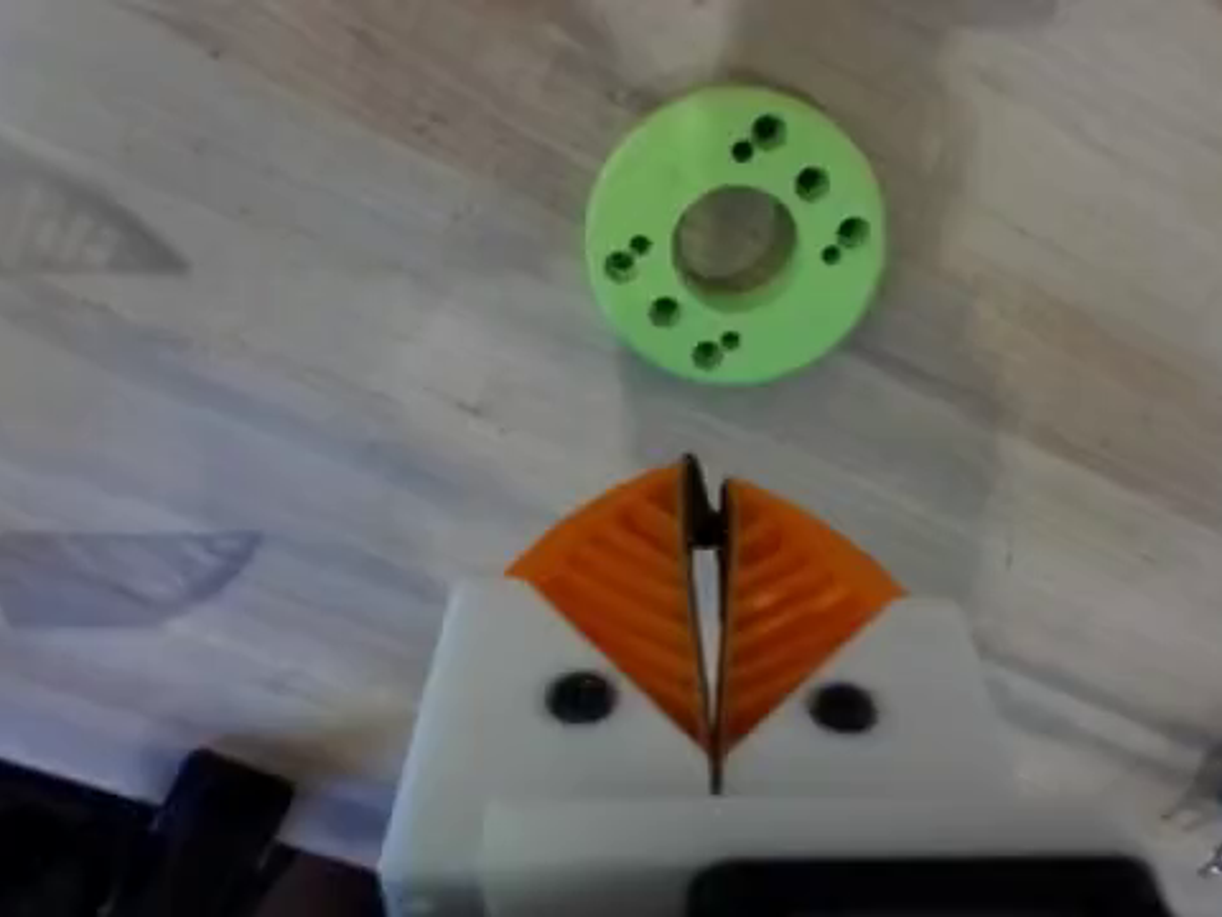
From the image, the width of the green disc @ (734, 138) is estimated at 3.4 inches.
